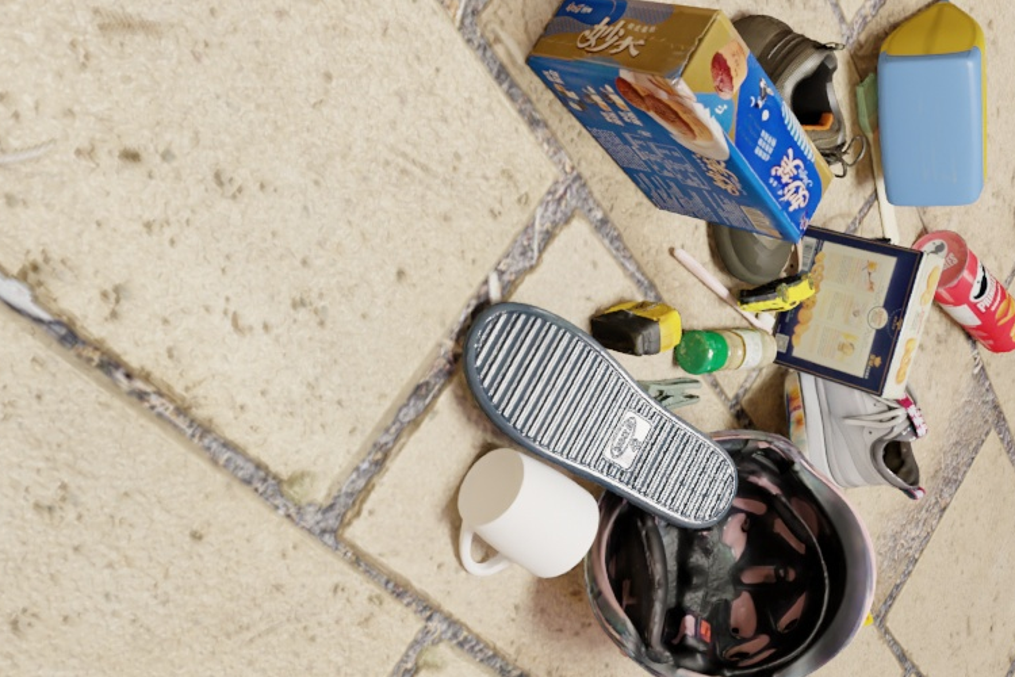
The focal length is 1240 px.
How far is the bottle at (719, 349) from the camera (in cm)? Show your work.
Opposite edges: (673, 353), (776, 350)
Physical size across the line of sight ≈ 9.6 cm
Size in the image = √((776 − 673)² + (353 − 350)²) = 103 px
Distance from the camera = focal length × physical size ÷ size in the image = 1240 × 9.6 ÷ 103 = 115.6 cm
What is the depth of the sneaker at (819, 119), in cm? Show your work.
Opposite edges: (780, 20), (748, 285)
Physical size across the line of sight ≈ 23.4 cm
Size in the image = √((780 − 748)² + (285 − 20)²) = 267 px
Distance from the camera = focal length × physical size ÷ size in the image = 1240 × 23.4 ÷ 267 = 108.7 cm
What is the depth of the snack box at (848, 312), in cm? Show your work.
Opposite edges: (877, 238), (832, 381)
Physical size across the line of sight ≈ 14.6 cm
Size in the image = √((877 − 832)² + (381 − 238)²) = 150 px
Distance from the camera = focal length × physical size ÷ size in the image = 1240 × 14.6 ÷ 150 = 120.7 cm
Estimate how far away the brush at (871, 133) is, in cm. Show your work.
Opposite edges: (866, 75), (890, 242)
Physical size across the line of sight ≈ 17.7 cm
Size in the image = √((890 − 866)² + (242 − 75)²) = 169 px
Distance from the camera = focal length × physical size ÷ size in the image = 1240 × 17.7 ÷ 169 = 129.9 cm
